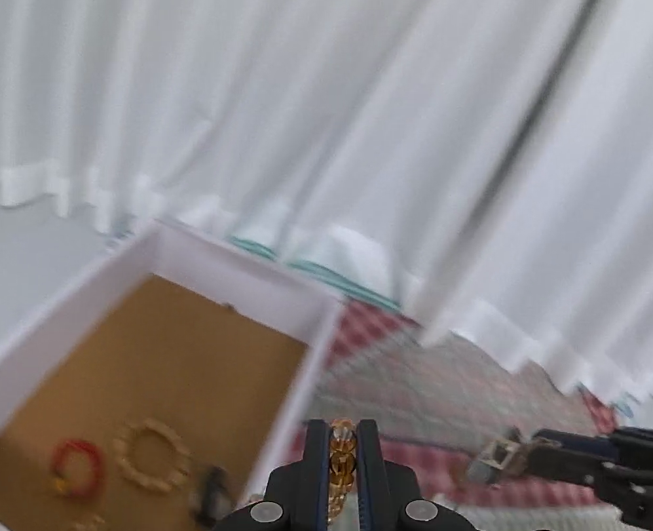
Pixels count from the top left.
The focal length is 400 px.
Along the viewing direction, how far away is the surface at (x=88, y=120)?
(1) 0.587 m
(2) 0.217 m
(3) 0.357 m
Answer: 1
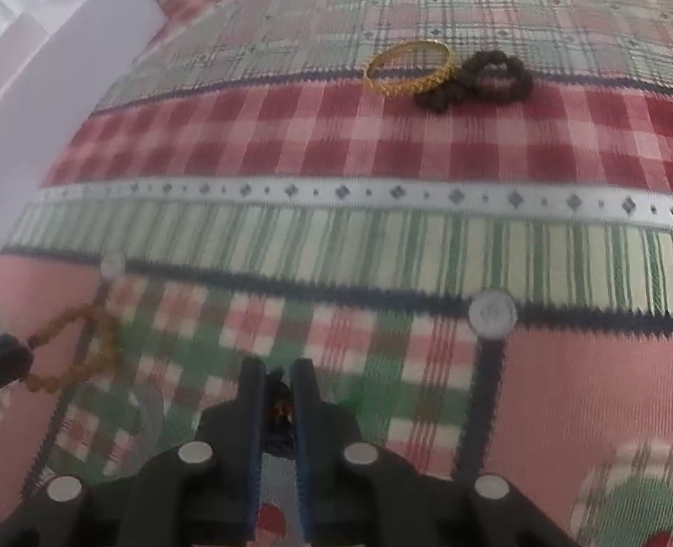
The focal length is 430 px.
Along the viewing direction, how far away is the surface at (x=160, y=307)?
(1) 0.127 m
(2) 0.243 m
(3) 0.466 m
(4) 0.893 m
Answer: 2
